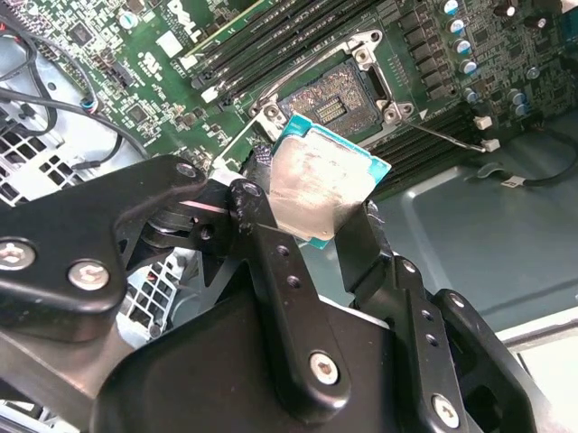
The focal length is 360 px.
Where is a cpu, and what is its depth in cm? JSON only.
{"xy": [318, 191], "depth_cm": 14.4}
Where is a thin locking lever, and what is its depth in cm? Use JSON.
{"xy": [444, 135], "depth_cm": 26.4}
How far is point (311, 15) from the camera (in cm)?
22.1
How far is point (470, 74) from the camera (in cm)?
23.9
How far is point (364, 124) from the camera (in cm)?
26.0
